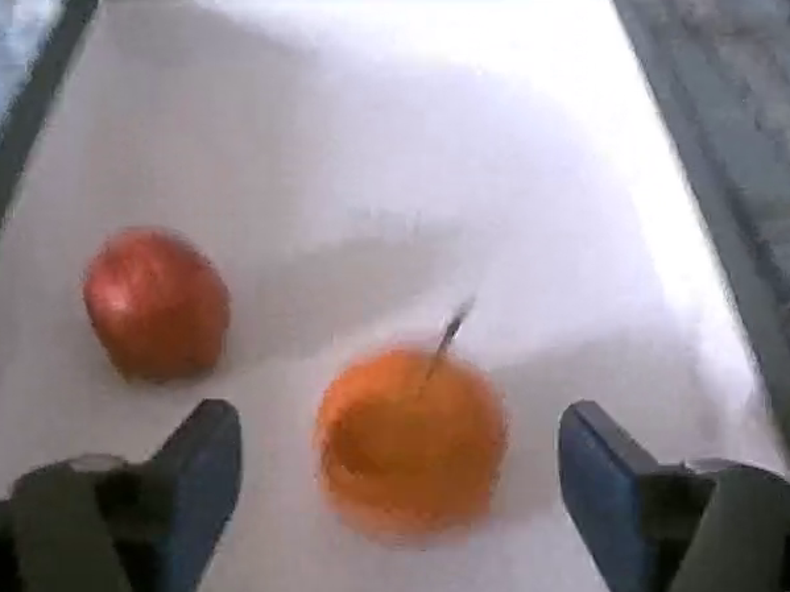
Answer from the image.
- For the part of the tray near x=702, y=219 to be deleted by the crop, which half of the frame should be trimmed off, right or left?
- Right
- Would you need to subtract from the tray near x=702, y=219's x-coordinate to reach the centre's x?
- Yes
